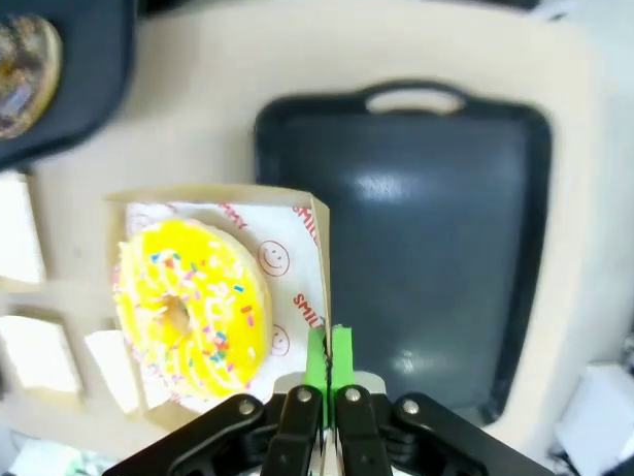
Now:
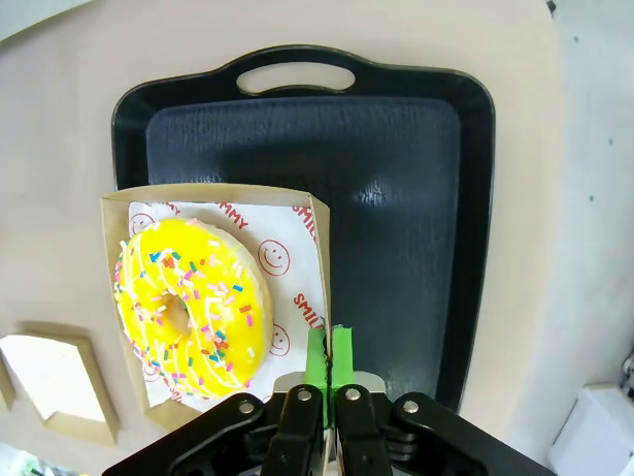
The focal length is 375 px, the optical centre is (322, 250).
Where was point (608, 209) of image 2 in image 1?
[608, 197]
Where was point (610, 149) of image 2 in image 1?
[610, 141]
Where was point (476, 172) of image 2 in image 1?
[540, 179]
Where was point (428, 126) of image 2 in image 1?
[505, 143]
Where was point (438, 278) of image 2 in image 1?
[508, 259]
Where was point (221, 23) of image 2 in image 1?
[344, 46]
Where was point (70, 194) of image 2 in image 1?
hidden
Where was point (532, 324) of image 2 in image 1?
[571, 295]
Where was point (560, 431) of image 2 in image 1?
[566, 407]
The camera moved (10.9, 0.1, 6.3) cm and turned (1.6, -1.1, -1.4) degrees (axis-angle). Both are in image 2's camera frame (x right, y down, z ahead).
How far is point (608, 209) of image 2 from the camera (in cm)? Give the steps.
Match in image 1: (608, 197)
Lens distortion: too large to triangulate
Depth by eye ≈ 110.7 cm
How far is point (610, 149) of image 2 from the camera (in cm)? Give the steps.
Match in image 1: (610, 141)
Lens distortion: too large to triangulate
Depth by eye ≈ 103.3 cm
